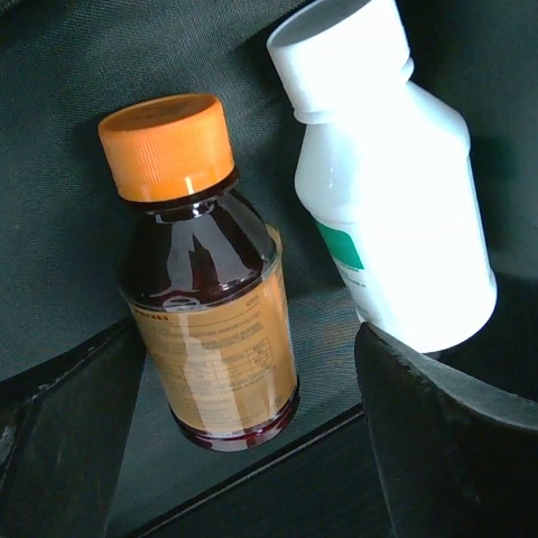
[INFO] gripper tip distance to the orange cap (millimeters): 75
